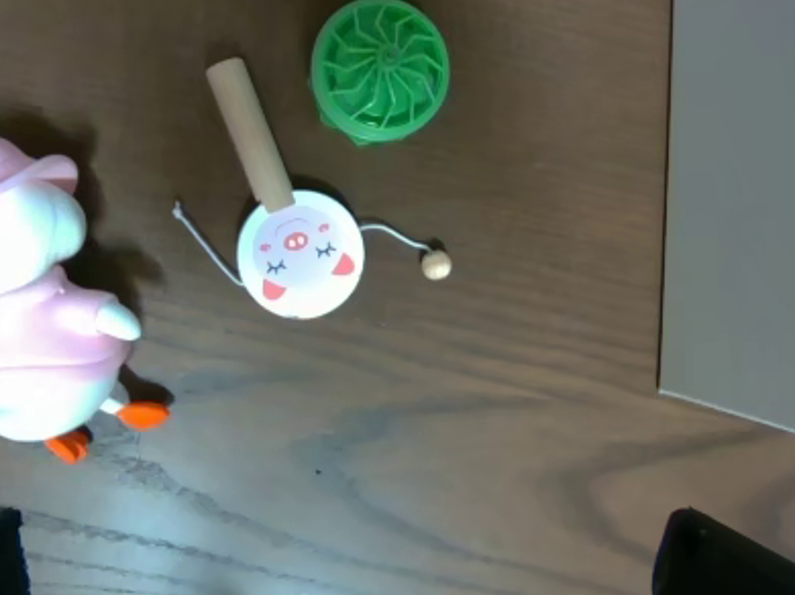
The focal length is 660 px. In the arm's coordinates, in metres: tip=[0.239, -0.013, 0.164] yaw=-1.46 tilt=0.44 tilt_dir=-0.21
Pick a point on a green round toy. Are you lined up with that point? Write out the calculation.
Green round toy: at (382, 70)
Going straight down, the gripper lands at: (261, 377)
Error right in the picture ≈ 0.041 m
Error up in the picture ≈ 0.114 m
Picture right, in the arm's axes = (cos(yaw), sin(yaw)) = (cos(-1.46), sin(-1.46)) = (0.111, -0.994)
Picture up, in the arm's axes = (-sin(yaw), cos(yaw)) = (0.994, 0.111)
Move = error right × picture right + error up × picture up = 0.041 × (0.111, -0.994) + 0.114 × (0.994, 0.111) = (0.118, -0.028) m
Goal = tip + move = (0.239, -0.013) + (0.118, -0.028) = (0.357, -0.041) m
Length of the move = √(0.118² + (-0.028)²) = 0.121 m
Lined up (within 0.02 m)? 0.121 ≥ 0.02, so no
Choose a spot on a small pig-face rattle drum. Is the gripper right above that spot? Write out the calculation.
Small pig-face rattle drum: at (296, 249)
Going straight down, the gripper lands at: (261, 377)
Error right in the picture ≈ 0.013 m
Error up in the picture ≈ 0.051 m
Picture right, in the arm's axes = (cos(yaw), sin(yaw)) = (cos(-1.46), sin(-1.46)) = (0.111, -0.994)
Picture up, in the arm's axes = (-sin(yaw), cos(yaw)) = (0.994, 0.111)
Move = error right × picture right + error up × picture up = 0.013 × (0.111, -0.994) + 0.051 × (0.994, 0.111) = (0.052, -0.007) m
Goal = tip + move = (0.239, -0.013) + (0.052, -0.007) = (0.291, -0.020) m
Length of the move = √(0.052² + (-0.007)²) = 0.052 m
Lined up (within 0.02 m)? 0.052 ≥ 0.02, so no
